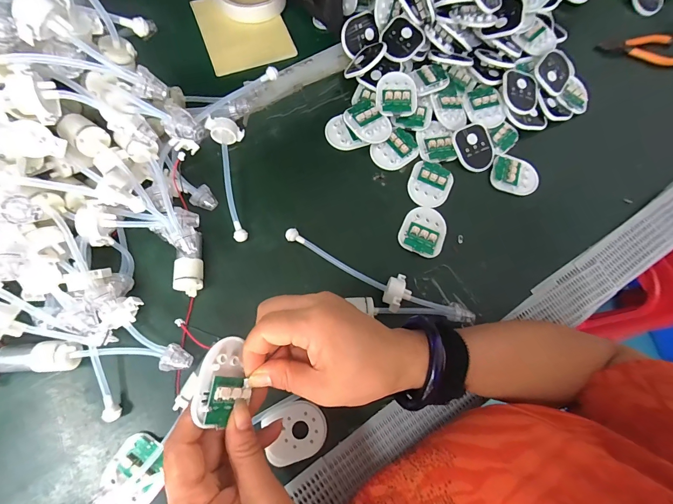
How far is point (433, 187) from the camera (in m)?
0.385
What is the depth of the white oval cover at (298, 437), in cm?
30.2
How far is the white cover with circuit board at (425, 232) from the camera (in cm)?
37.0
